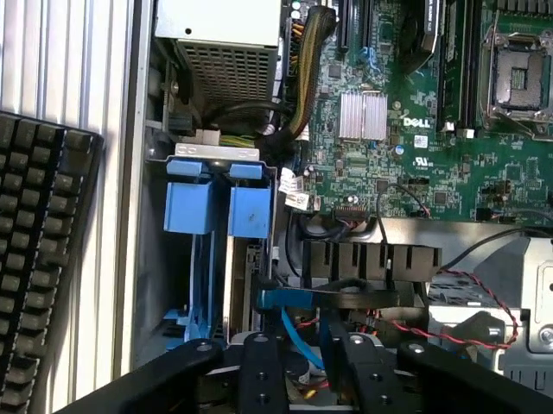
Query: Find the distance between the black keyboard at (x=43, y=258) and the camera. (Unit: cm)
Result: That's 30.1 centimeters.
Query: Is the spot at (x=163, y=382) nearer to the camera than the spot at (x=365, y=77), or the other way round?
Result: The spot at (x=163, y=382) sits closer.
Query: Based on this photo, what's the distance between the black keyboard at (x=43, y=258) and the spot at (x=286, y=40)? (Unit: cm)
Result: Close to 28.7 centimeters.
Query: Estimate the camera's range to the spot at (x=465, y=326). (Unit: cm)
Result: The spot at (x=465, y=326) sits about 21.2 centimeters away.
Query: Please tell me the depth of the spot at (x=487, y=267) as seen from the camera. (Unit: cm)
Result: I'd say 28.8 centimeters.
Query: In this picture, how far from the camera is the spot at (x=286, y=40)? (Unit: cm)
Result: 28.8 centimeters from the camera.
Query: Distance of the spot at (x=131, y=359) from the lens? (Unit: cm)
Result: I'd say 16.7 centimeters.
